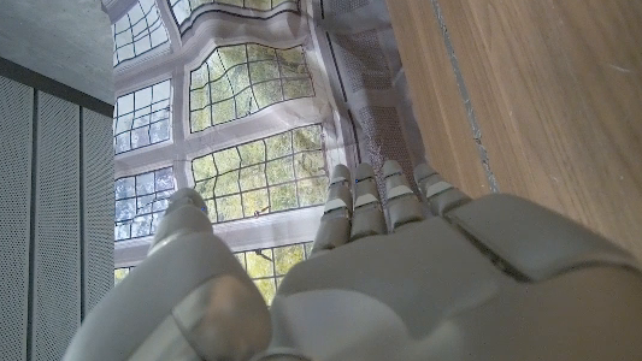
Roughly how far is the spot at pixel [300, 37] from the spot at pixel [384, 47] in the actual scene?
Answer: Just about 214 mm.
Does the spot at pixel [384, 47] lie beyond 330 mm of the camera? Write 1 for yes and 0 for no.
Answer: 1
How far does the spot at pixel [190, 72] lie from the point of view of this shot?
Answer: Roughly 714 mm.
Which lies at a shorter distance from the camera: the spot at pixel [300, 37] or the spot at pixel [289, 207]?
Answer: The spot at pixel [289, 207] is closer.
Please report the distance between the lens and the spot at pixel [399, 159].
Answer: That's 569 mm.
